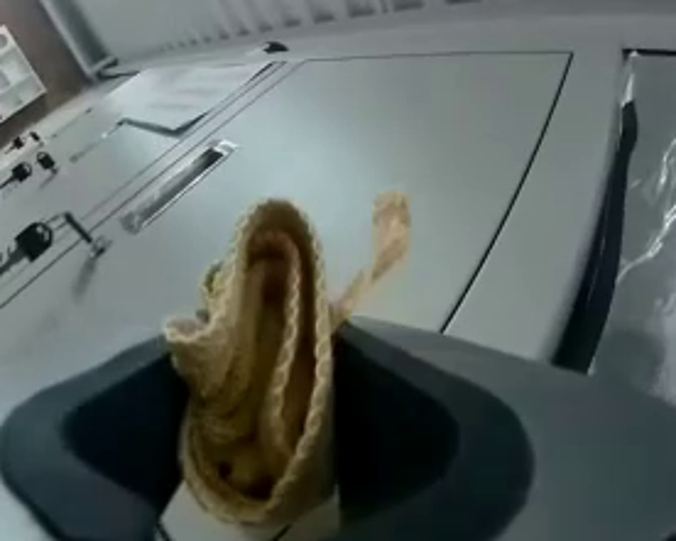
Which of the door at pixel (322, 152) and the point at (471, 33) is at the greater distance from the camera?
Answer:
the point at (471, 33)
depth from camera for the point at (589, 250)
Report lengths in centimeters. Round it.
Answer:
14 cm
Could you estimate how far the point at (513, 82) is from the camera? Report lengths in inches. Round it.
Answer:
8 in
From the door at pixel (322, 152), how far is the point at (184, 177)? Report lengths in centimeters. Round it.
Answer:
12 cm
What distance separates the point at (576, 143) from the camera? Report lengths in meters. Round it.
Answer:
0.16 m
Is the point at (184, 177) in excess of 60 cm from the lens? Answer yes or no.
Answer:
no
